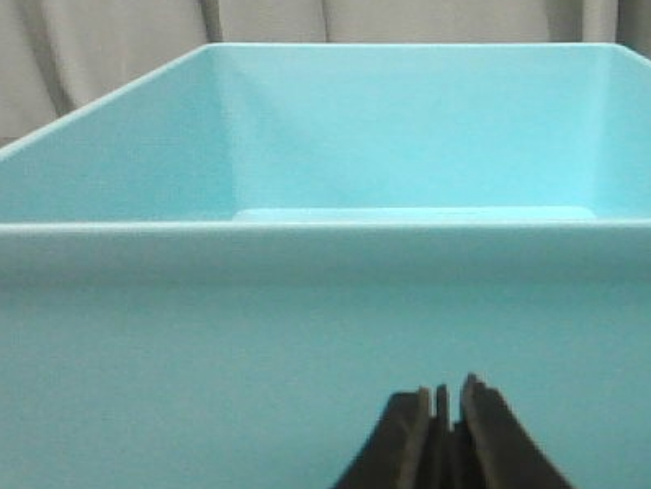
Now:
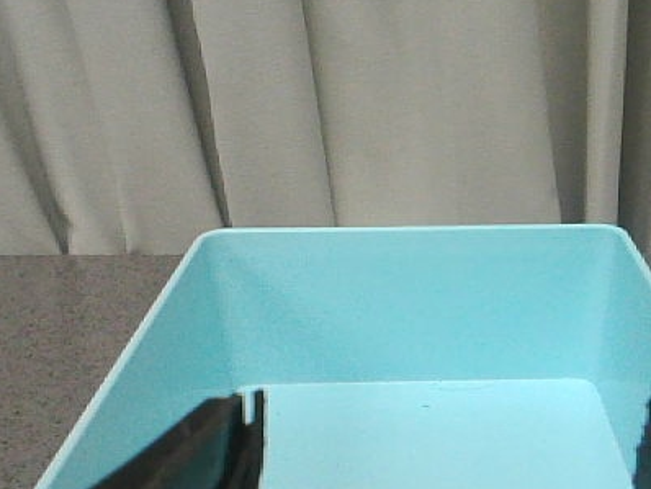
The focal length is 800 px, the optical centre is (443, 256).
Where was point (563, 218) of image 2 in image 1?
hidden
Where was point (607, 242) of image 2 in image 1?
[608, 60]
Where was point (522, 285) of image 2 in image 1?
[522, 106]
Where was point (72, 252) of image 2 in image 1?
hidden
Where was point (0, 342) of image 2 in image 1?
hidden
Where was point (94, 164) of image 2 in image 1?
[99, 42]
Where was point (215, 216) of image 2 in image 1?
hidden
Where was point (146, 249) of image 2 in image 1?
hidden
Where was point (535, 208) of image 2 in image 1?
hidden
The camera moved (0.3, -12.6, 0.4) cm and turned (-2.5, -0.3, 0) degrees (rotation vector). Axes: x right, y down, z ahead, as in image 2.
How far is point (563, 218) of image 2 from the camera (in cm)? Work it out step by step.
In image 1: hidden, so can't triangulate
Depth by eye ≈ 67.5 cm
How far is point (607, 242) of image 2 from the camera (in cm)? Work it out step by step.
In image 1: (608, 60)
Lens distortion: small
Corrected for the turn = (608, 60) rotated by (2.5, 0.3, 0) degrees = (614, 22)
Disparity in y = 22 - 242 = -220 px
Pixels from centre = 22 - 256 = -234 px
Depth = (focal length × move down - pixels from centre × move ahead) / disparity = (800 × (-12.6) - (-234) × 0.4) / (-220) = (-10080 - (-93.6)) / (-220) = -9986.4 / (-220) = 45.4 cm
